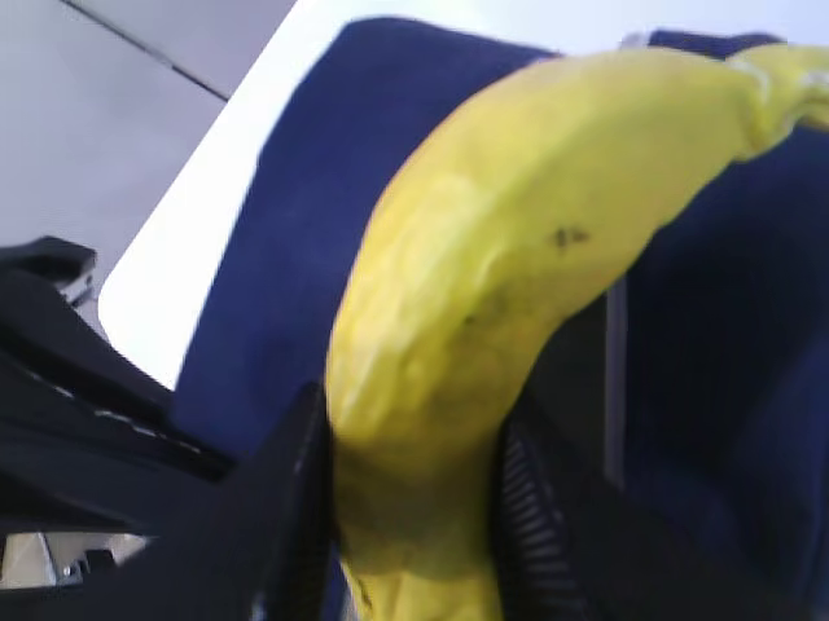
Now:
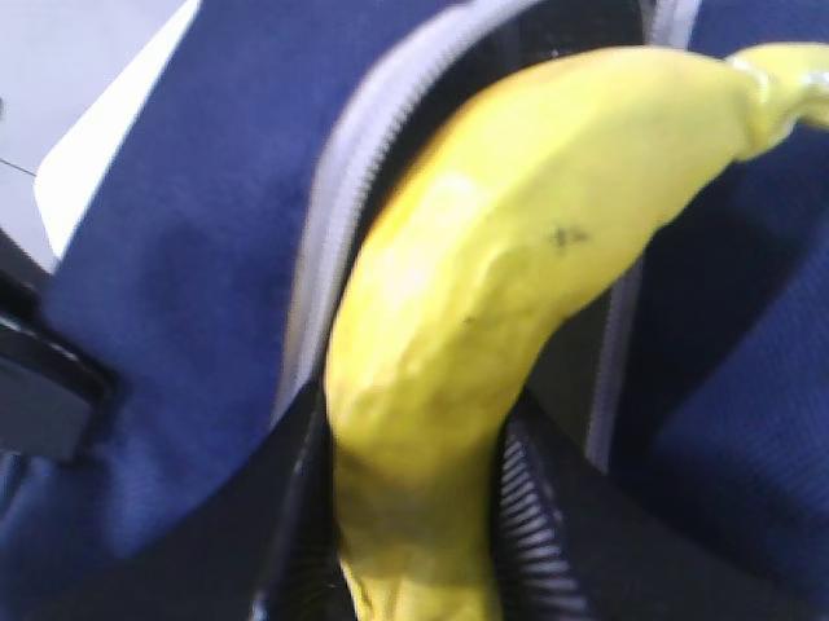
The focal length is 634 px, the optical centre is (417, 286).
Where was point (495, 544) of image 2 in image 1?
on the gripper
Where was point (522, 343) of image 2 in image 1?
moved
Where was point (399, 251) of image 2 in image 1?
moved
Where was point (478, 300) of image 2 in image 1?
moved
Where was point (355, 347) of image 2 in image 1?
moved
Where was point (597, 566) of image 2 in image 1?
on the gripper
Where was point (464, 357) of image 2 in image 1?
moved
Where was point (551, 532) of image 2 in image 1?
on the gripper
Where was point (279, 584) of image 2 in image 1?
on the gripper
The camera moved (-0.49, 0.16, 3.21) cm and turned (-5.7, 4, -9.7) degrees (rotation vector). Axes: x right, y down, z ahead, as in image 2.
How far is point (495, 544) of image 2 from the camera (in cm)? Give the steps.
In image 1: it moves with the camera, so can't triangulate
Estimated depth: about 10.4 cm
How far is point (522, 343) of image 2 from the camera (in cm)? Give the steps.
In image 1: it moved, so can't triangulate
Estimated depth: about 8.2 cm
